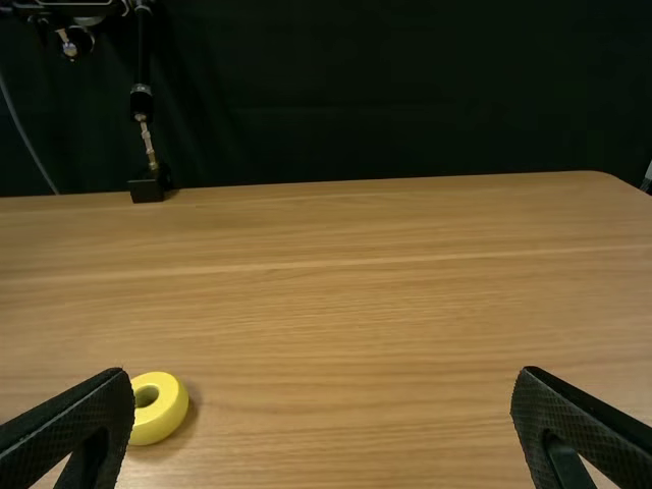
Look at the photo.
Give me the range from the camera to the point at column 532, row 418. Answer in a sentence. That's 3.3 inches.
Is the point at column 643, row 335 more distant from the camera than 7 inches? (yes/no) Yes
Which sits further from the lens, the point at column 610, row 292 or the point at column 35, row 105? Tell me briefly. Probably the point at column 35, row 105.
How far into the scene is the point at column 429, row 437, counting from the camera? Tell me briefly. Roughly 9.7 inches.
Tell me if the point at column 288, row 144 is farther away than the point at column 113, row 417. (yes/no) Yes
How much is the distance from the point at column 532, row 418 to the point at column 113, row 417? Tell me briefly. Roughly 3.6 inches in a straight line.
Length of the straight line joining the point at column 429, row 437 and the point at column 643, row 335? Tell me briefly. Around 8.2 inches.
